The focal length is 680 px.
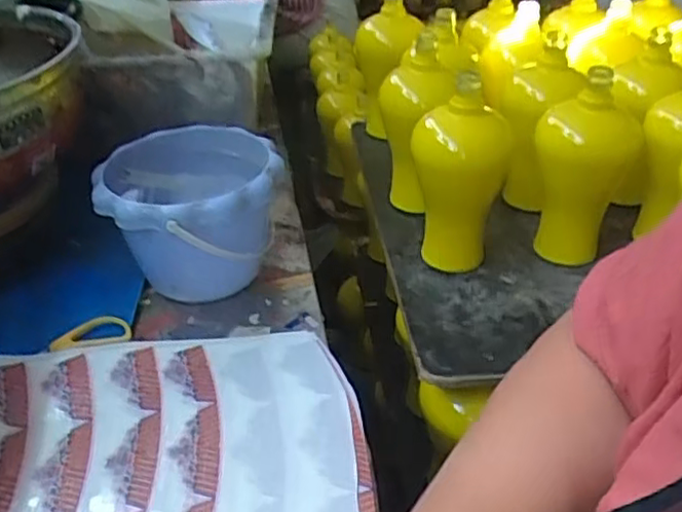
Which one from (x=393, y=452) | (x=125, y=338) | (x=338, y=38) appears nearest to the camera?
(x=125, y=338)

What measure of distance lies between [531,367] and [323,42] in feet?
4.97

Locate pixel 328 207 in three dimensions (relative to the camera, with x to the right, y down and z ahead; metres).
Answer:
(-0.026, -0.099, 1.383)

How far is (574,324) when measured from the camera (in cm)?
36.3

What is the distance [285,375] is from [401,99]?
38.5 centimetres

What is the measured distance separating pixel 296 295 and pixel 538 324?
261 millimetres

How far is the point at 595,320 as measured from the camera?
34.4 centimetres

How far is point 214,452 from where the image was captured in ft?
1.53

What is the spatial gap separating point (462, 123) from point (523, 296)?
201mm

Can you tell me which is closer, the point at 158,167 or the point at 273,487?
the point at 273,487

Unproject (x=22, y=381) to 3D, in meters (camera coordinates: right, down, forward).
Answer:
(-0.243, 0.096, 0.519)

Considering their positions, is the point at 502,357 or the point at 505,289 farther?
the point at 505,289

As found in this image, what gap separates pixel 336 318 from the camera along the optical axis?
1.24 metres

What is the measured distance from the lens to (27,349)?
595 mm

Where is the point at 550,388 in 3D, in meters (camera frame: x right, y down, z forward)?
(0.105, 0.066, 0.344)

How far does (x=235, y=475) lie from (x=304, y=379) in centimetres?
9.9

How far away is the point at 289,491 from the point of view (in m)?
0.44

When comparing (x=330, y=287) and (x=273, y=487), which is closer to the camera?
(x=273, y=487)

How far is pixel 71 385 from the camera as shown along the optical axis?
0.52m

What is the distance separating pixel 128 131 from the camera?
0.82m

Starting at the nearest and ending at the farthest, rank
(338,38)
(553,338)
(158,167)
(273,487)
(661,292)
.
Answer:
(661,292)
(553,338)
(273,487)
(158,167)
(338,38)

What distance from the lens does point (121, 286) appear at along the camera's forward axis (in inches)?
24.39

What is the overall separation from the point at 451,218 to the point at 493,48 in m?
0.33
